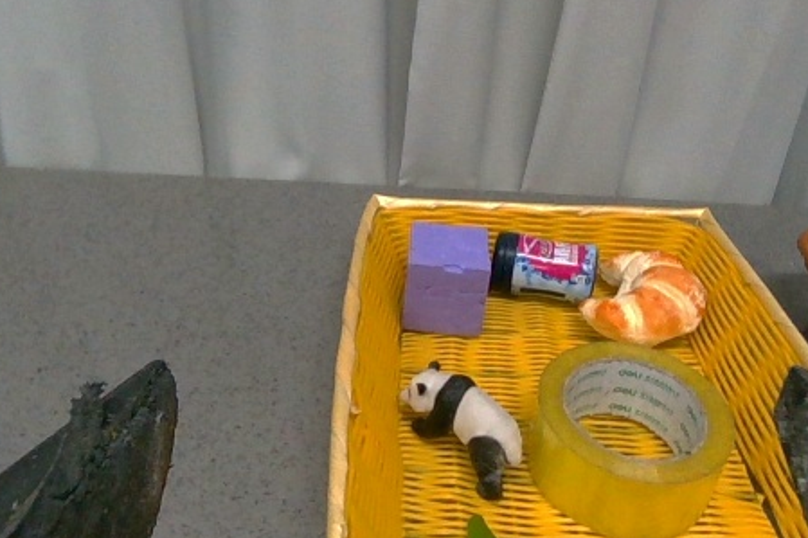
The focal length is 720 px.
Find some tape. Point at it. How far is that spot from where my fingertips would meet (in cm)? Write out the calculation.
Where the fingertips would meet: at (477, 387), depth ~ 10.2 cm
Tape: at (643, 499), depth ~ 37.4 cm
Ahead = object depth - fingertip depth = 37.4 - 10.2 = 27.2 cm
Right of the fingertips ~ 11.5 cm
Down from the fingertips ~ 10.8 cm
Straight-line distance = sqrt(ahead**2 + right**2 + down**2) = sqrt(27.2**2 + 11.5**2 + 10.8**2) = 31.4 cm
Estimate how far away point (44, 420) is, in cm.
45.3
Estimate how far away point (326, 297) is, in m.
0.57
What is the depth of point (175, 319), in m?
0.54
